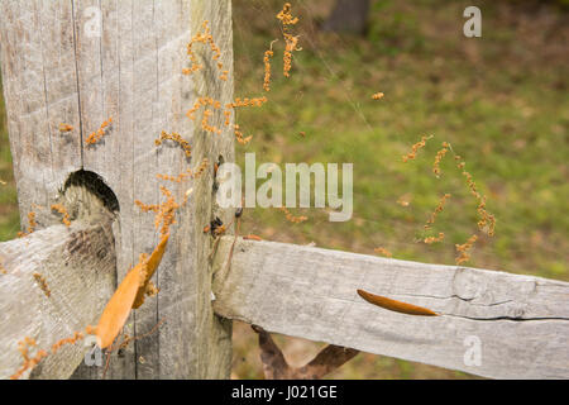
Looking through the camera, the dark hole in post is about 51.8 centimeters away.
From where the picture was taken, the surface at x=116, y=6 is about 46.8 centimeters away.
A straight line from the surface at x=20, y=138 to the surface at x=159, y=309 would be 14.9 centimeters long.
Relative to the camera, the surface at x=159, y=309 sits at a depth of 52.4 centimeters.
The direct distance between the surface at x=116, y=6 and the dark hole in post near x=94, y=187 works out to 12.5 centimeters.
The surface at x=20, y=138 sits 50.6 centimeters from the camera.
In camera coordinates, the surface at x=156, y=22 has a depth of 46.8 centimeters.
